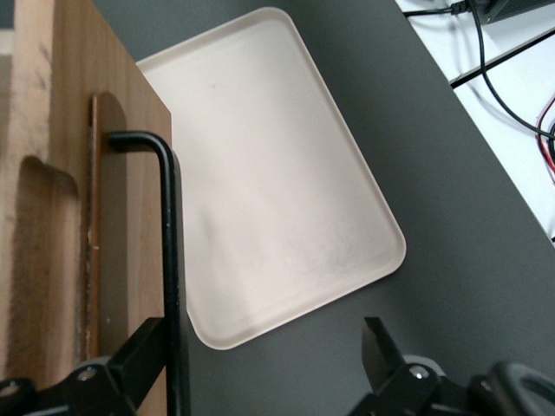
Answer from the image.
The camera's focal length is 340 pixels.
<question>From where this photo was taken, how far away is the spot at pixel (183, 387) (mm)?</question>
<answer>136 mm</answer>
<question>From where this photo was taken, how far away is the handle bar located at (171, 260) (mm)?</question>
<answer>143 mm</answer>
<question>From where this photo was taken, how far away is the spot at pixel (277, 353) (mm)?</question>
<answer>397 mm</answer>
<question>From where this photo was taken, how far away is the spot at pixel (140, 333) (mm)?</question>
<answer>123 mm</answer>
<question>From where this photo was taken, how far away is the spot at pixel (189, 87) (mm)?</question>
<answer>448 mm</answer>
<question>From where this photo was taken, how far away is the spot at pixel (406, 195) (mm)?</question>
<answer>418 mm</answer>
